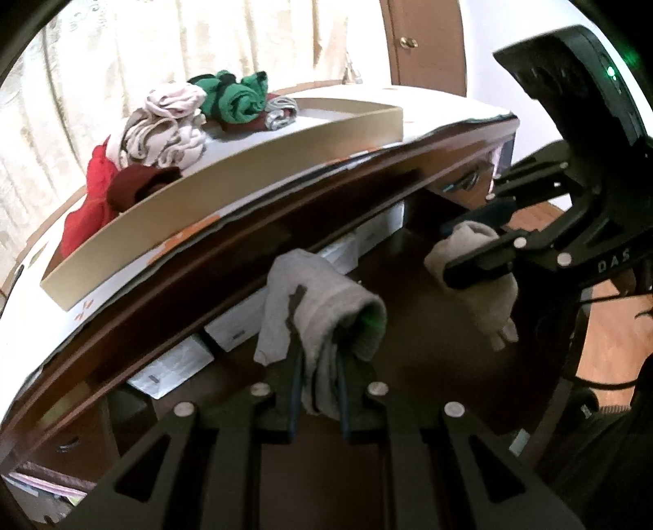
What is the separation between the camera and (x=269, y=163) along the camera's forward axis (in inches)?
5.46

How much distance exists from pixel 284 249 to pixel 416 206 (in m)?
0.214

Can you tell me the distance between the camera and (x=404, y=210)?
0.320 m

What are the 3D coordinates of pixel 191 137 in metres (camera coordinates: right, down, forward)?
(-0.139, -0.154, 0.213)

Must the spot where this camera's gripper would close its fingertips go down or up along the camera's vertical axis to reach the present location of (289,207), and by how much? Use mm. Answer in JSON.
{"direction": "up", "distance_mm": 77}

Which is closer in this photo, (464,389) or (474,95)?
(464,389)

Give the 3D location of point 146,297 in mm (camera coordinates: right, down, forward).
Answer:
(-94, 10, 112)

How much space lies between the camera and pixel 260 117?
24.4 centimetres

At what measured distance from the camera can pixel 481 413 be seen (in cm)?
16.3

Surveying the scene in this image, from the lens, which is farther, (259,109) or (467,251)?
(259,109)

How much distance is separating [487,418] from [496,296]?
131 millimetres

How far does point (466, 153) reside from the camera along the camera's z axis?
256mm

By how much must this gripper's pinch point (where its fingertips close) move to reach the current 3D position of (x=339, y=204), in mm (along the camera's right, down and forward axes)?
(14, -87, 38)

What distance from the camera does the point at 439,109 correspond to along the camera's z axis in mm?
270

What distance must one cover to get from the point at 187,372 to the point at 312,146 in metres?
0.245

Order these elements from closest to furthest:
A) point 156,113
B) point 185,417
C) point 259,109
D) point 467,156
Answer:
point 185,417 < point 156,113 < point 259,109 < point 467,156

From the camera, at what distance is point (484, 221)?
0.132 meters

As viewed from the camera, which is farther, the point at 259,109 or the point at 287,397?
the point at 259,109

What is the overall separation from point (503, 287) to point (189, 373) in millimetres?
288

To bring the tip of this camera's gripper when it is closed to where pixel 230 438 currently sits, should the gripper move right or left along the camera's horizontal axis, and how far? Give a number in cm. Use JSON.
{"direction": "left", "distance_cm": 2.5}

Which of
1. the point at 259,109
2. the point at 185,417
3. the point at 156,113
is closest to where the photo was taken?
the point at 185,417

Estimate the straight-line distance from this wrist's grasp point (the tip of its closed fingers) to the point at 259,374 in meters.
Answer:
0.130

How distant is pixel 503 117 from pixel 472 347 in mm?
414

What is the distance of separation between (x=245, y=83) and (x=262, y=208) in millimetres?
204

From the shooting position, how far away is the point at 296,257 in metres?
0.150

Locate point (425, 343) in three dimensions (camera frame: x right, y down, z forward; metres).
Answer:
(0.104, 0.064, 0.224)

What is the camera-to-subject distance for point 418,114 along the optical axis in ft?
0.784
